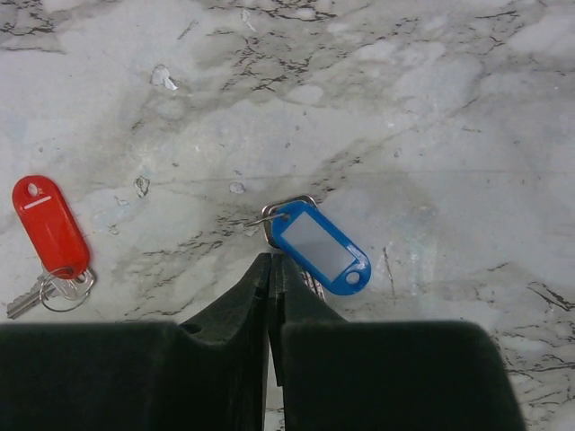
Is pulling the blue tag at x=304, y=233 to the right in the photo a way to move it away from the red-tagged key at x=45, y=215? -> Yes
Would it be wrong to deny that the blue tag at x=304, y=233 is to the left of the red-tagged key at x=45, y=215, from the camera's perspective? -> No
